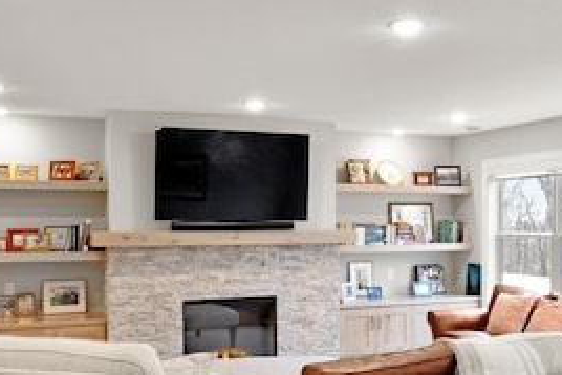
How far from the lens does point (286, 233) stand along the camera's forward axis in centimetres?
645

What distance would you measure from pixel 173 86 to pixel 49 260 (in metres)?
2.24

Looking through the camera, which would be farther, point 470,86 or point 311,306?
point 311,306

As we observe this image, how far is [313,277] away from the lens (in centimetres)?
666

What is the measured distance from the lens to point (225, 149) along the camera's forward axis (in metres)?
6.25

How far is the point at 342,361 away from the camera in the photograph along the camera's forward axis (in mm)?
3103

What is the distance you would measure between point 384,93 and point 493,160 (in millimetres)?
2572

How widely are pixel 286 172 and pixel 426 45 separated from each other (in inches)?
112

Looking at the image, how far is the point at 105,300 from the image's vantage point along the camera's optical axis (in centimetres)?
621

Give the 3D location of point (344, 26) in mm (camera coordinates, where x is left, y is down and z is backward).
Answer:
(-316, -782, -3456)

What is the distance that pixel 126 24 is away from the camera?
138 inches

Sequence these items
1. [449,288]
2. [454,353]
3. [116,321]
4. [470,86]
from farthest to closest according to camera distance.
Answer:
[449,288], [116,321], [470,86], [454,353]

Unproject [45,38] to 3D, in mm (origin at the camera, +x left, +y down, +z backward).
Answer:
(1229, -772, -3765)

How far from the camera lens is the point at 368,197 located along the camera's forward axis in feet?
25.3

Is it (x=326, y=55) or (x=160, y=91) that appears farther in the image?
(x=160, y=91)

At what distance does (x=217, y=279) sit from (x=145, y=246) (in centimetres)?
74

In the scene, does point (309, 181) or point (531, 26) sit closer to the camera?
point (531, 26)

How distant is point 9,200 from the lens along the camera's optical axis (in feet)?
21.0

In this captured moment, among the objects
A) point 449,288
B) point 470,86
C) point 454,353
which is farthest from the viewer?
point 449,288

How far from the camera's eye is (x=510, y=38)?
12.0 ft

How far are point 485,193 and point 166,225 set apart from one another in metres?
3.45

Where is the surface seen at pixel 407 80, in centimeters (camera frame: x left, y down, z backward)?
(-86, -72, -477)

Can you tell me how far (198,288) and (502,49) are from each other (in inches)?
138
